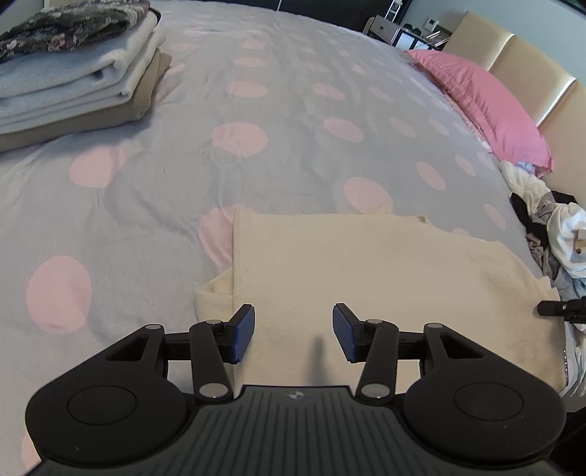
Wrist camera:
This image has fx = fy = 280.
How far from the cream garment at pixel (x=386, y=279) is the pink pillow at pixel (x=486, y=106)? [mm]

~975 millimetres.

Between pixel (x=405, y=150) and the cream garment at pixel (x=386, y=279), what's closest to the camera?

The cream garment at pixel (x=386, y=279).

Please tell me the depth of pixel (x=383, y=271) as seen from the camera. [mm]

~255 millimetres.

Next: the pink pillow at pixel (x=486, y=106) or the bed at pixel (x=294, y=120), which is closer to the camera?

The bed.

depth of pixel (x=454, y=287)
[mm]

~268 millimetres.

Tell me how far it is between pixel (x=213, y=308) and pixel (x=137, y=162). [mm]

~192 millimetres.

Compared with pixel (x=213, y=308), is pixel (x=137, y=162) closer to the camera? Yes or no?

No.

